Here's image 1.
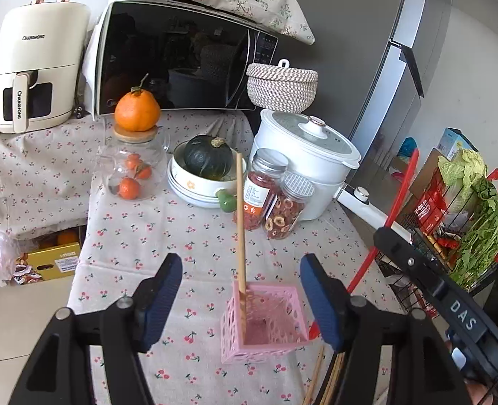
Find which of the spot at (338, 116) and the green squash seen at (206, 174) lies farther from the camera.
spot at (338, 116)
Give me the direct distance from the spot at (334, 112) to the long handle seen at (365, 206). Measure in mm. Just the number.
356
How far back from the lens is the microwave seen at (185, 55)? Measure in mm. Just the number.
403
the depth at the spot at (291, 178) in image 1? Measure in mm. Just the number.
386
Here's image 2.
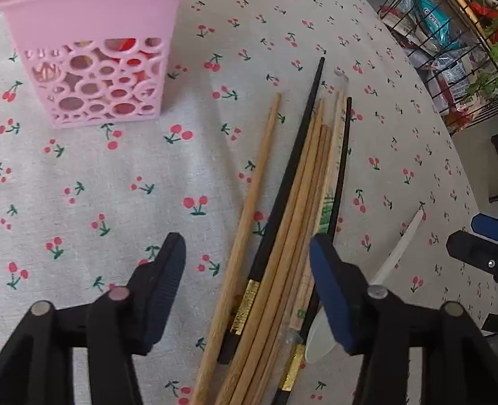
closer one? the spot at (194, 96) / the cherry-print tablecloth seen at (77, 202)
cherry-print tablecloth seen at (77, 202)
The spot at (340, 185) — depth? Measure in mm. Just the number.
191
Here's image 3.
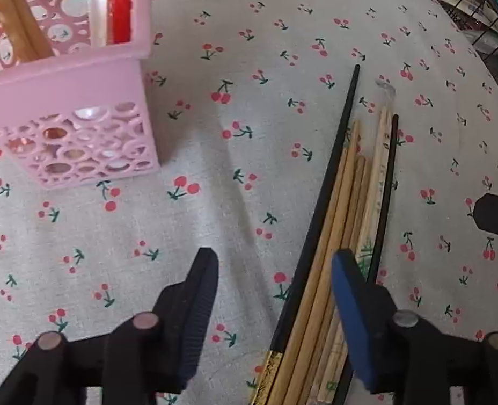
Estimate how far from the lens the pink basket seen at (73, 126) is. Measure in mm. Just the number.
113
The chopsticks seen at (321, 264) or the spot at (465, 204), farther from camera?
spot at (465, 204)
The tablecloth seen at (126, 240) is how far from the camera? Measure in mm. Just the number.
162
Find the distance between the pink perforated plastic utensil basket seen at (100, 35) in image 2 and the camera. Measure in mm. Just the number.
80
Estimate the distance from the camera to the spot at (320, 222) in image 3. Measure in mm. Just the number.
178
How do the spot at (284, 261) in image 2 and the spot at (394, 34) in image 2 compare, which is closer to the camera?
spot at (284, 261) in image 2
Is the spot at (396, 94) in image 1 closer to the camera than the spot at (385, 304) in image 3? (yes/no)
No
